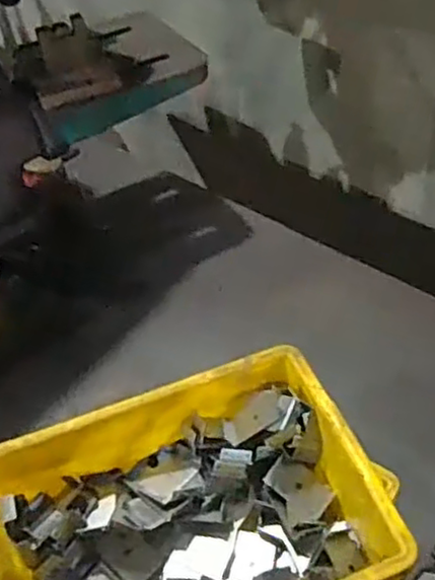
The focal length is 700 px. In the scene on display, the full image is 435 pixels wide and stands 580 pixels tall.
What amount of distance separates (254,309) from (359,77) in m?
0.629

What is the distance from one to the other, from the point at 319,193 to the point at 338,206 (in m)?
0.055

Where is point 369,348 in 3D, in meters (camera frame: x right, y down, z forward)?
(0.198, 0.077, 0.892)

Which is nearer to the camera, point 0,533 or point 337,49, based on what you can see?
point 0,533

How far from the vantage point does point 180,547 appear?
0.671m

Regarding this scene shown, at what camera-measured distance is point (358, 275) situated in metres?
0.931

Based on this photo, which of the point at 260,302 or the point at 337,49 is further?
the point at 337,49

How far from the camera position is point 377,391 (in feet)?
2.886

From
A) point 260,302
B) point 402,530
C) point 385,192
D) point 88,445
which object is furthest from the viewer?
point 385,192

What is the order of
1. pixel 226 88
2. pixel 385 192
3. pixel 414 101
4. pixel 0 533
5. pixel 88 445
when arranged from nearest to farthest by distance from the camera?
pixel 0 533 < pixel 88 445 < pixel 414 101 < pixel 385 192 < pixel 226 88

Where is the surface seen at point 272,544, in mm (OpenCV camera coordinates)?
(54, 250, 670)

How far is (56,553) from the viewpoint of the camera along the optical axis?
64.0 centimetres

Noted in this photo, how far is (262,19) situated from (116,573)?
120.0 centimetres

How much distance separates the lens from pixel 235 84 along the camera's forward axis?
1604 mm

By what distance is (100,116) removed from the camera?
1098 mm

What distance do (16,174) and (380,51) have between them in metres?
0.707

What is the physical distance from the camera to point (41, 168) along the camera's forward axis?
4.257 ft

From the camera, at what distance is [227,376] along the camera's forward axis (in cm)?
70.6

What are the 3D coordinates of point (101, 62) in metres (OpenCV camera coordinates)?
(-0.172, -0.340, 1.077)

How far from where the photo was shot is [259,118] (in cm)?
161.4

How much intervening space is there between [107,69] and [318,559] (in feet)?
2.577

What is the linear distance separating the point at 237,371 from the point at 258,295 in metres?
0.316

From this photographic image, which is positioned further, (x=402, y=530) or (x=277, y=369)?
(x=277, y=369)
